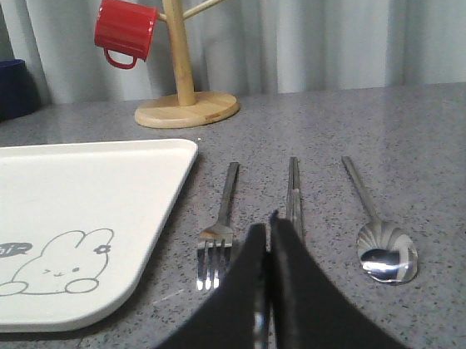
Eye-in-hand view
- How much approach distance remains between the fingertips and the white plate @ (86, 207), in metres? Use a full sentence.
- Depth-wise, along the approach, the white plate @ (86, 207) lies in front of the fingers by 0.213 m.
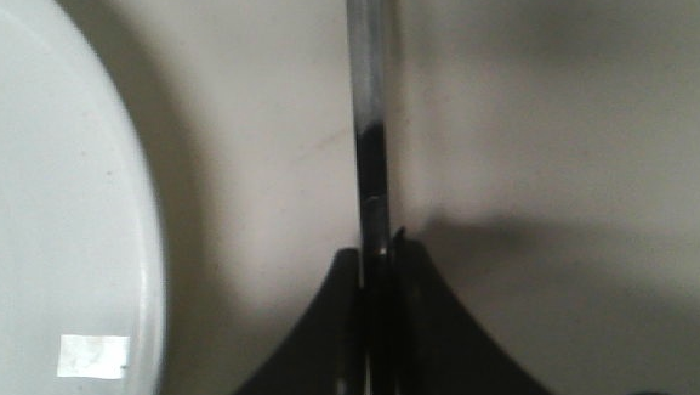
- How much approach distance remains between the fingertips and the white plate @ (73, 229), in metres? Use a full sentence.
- Depth-wise, along the approach, the white plate @ (73, 229) lies in front of the fingers by 0.021 m.
